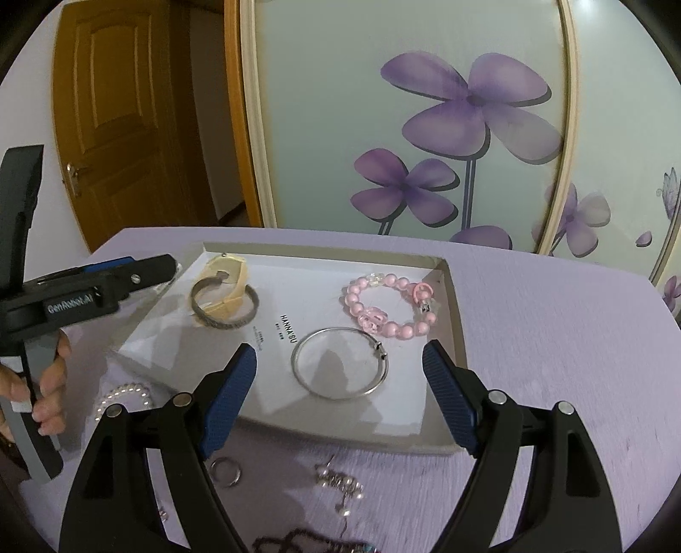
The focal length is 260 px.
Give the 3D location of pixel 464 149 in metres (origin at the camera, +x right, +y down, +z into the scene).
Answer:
(0.296, -0.303, 0.522)

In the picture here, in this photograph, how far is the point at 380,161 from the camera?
1.956ft

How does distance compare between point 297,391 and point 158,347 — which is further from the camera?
point 158,347

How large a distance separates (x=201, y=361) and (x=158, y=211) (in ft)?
4.962

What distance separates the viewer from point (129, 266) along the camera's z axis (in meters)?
0.118

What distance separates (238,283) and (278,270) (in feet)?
0.190

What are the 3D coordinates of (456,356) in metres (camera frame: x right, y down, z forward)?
(0.086, 0.059, 0.175)

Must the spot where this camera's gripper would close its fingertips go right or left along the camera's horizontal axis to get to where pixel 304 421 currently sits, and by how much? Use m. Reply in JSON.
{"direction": "left", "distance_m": 0.025}

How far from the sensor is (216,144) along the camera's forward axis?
1.758m

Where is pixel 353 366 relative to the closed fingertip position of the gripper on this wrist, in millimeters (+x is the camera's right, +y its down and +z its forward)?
(9, 32, 62)

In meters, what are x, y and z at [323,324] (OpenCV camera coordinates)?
(-0.015, 0.043, 0.228)

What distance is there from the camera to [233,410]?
3.27 inches

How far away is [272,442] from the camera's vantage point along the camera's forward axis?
14.4cm

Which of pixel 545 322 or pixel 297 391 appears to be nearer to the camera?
pixel 297 391

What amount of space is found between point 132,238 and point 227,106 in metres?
2.024

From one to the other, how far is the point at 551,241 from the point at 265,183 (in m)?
0.838

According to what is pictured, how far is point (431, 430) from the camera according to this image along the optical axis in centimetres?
14.3

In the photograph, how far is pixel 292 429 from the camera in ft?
0.430

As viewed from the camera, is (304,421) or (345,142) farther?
(345,142)

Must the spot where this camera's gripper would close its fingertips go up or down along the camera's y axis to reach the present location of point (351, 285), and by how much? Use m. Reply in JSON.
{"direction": "up", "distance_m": 0.028}

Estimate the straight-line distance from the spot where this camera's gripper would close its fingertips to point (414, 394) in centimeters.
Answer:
8.1

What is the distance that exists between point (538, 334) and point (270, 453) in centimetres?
25.1

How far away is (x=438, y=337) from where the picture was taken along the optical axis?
0.658ft

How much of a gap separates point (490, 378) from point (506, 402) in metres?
0.129

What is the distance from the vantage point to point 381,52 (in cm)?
42.3

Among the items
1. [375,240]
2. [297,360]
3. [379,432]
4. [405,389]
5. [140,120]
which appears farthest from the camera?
[140,120]

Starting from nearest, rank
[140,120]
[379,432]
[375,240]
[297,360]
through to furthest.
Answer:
[379,432]
[297,360]
[375,240]
[140,120]
